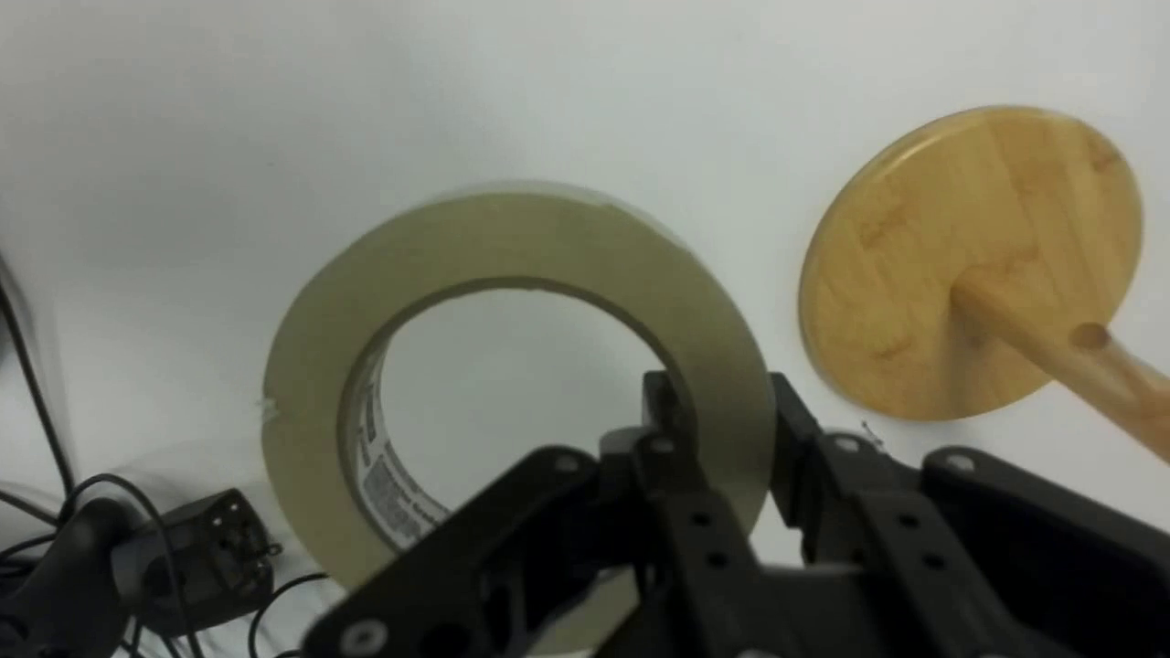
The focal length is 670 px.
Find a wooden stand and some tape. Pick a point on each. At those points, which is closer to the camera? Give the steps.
Wooden stand: pixel (973, 261), depth: about 32.3 cm
Tape: pixel (473, 243), depth: about 13.0 cm
Comparison: 13.0 < 32.3
Closer: tape
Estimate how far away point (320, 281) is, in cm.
13.3
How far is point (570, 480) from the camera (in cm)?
11.5
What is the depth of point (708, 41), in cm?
28.4
